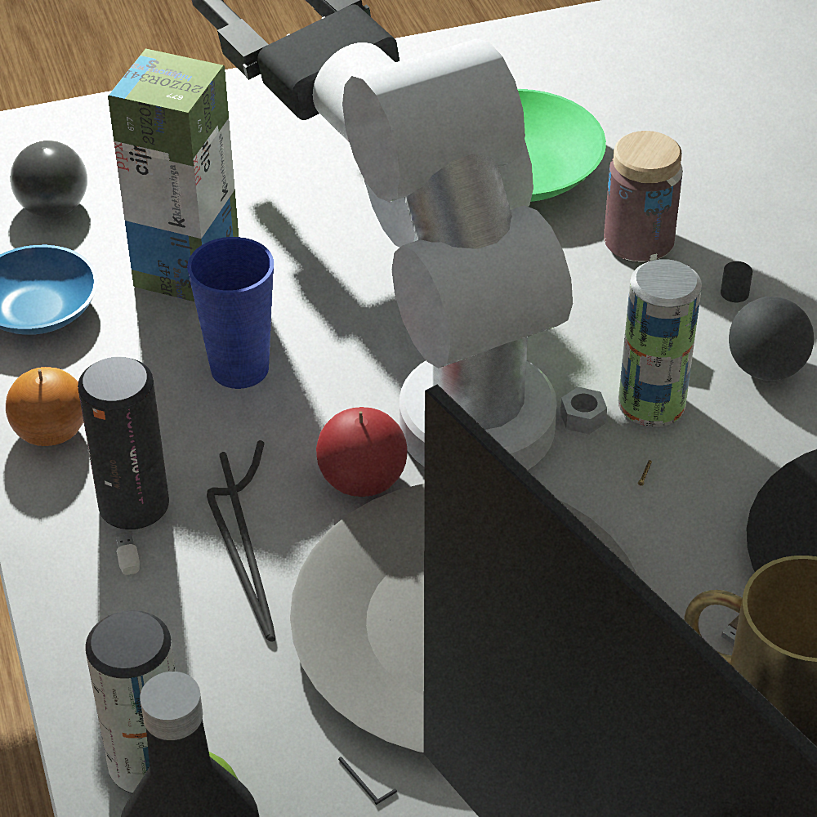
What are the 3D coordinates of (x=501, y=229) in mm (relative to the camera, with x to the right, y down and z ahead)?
(66, -128, 1397)

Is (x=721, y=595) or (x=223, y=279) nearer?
(x=721, y=595)

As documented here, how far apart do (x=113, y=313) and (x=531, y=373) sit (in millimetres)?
361

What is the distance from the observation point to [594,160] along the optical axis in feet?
5.67

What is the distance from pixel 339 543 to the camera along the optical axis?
1430 millimetres

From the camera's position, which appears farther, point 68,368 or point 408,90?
point 68,368

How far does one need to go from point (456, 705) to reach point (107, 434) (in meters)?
0.37

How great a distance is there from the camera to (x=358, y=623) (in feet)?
4.55

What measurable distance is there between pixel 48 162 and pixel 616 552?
611 millimetres

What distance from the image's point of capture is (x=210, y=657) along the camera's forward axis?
1.38 metres

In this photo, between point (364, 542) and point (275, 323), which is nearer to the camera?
point (364, 542)

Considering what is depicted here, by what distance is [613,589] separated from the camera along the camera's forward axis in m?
0.92

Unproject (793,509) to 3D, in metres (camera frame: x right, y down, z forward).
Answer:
(0.286, 0.075, 1.458)

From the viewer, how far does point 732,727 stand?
0.88 meters

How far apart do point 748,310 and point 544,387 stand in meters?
0.18

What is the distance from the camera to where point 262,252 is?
152.0cm

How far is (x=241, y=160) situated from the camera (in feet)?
5.83
